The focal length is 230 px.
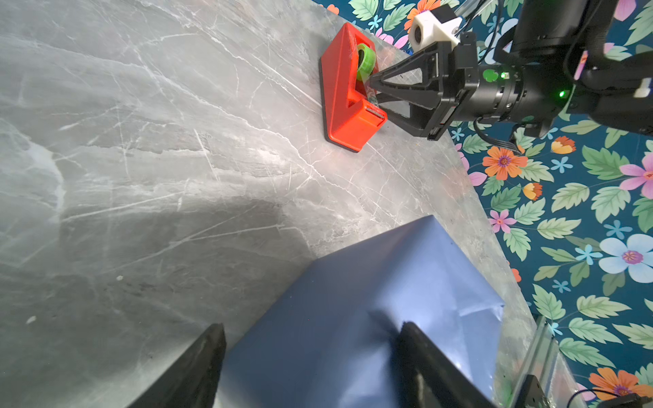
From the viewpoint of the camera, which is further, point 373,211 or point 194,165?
point 373,211

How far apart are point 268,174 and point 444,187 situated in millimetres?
408

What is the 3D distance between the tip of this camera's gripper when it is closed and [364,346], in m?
0.02

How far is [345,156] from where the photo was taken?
32.7 centimetres

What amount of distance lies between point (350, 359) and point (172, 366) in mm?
59

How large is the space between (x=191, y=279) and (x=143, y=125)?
0.13 meters

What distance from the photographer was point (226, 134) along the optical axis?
232 mm

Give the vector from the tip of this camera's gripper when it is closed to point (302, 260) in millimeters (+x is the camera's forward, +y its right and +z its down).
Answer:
(139, -11, 1)

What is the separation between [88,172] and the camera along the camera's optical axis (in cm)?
16.0

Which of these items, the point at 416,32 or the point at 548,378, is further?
the point at 548,378

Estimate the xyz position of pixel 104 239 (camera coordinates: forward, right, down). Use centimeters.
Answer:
(15.4, -14.1, 2.1)

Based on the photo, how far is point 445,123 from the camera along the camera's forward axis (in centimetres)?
27.6

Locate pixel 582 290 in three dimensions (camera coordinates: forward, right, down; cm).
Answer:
(50.7, 60.2, 17.4)

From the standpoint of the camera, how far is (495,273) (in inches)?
19.29

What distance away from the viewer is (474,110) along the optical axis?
25.6 cm

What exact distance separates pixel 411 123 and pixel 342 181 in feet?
0.37

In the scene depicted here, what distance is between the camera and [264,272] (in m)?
0.21

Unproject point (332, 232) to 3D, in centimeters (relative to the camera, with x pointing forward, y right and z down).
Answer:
(26.7, 2.3, 2.9)

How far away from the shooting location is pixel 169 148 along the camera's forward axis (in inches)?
7.72

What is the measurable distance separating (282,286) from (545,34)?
349 mm

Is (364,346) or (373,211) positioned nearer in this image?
(364,346)

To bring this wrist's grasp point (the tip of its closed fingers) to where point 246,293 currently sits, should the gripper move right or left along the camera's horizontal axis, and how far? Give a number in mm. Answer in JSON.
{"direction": "left", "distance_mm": 56}

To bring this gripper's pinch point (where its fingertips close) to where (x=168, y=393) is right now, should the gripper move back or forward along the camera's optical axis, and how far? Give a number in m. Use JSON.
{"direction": "back", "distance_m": 0.032}

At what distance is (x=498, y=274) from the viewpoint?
500 mm

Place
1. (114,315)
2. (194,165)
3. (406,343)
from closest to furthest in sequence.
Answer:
1. (406,343)
2. (114,315)
3. (194,165)

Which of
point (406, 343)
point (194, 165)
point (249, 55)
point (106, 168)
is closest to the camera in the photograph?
point (406, 343)
